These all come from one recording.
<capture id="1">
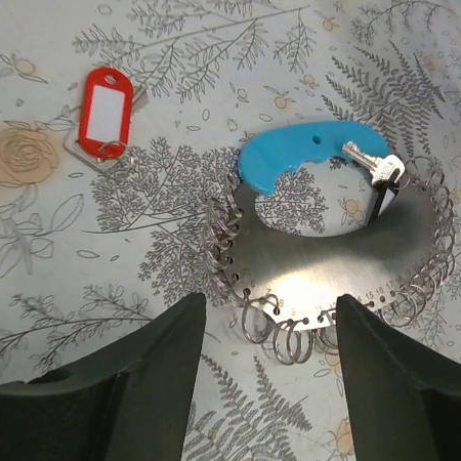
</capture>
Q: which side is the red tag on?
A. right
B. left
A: B
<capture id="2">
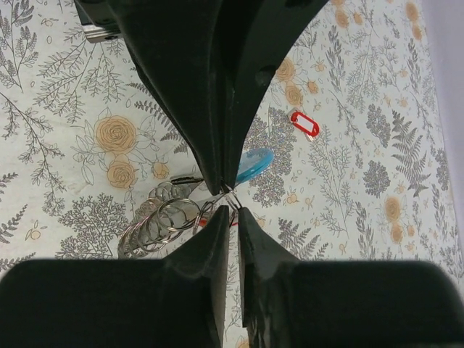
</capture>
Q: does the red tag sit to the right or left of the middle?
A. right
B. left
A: A
